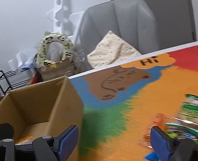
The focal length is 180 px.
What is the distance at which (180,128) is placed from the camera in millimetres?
231

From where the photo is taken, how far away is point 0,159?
0.076 metres

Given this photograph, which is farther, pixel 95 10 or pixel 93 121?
pixel 95 10

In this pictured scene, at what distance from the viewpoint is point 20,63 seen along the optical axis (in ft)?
6.824

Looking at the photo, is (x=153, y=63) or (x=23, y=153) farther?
(x=153, y=63)

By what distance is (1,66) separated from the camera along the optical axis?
7.343 ft

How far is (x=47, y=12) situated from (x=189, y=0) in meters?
1.613

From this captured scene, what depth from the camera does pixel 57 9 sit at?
1782mm

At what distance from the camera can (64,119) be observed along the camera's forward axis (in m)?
0.275

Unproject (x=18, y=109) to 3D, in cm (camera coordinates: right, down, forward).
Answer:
(-19.5, 6.9, 40.1)

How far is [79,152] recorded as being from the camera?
1.019 ft

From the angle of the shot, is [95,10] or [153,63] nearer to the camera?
[153,63]

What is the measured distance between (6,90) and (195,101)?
254.0cm

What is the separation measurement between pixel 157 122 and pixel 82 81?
325 mm

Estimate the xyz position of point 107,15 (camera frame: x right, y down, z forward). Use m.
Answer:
(0.054, -0.419, 1.111)

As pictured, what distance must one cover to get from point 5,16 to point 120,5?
157.7 centimetres

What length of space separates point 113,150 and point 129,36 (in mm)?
929

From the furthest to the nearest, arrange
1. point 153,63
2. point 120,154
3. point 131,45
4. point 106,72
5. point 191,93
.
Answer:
point 131,45 > point 106,72 > point 153,63 > point 191,93 > point 120,154

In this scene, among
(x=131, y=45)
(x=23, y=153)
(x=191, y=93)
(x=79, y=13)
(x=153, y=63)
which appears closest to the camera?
(x=23, y=153)

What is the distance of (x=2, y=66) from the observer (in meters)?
2.236

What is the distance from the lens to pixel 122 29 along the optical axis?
1.119 meters

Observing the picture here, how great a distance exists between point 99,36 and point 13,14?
140.6 centimetres

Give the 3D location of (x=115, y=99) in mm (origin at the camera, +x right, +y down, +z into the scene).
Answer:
(38, 44, 421)
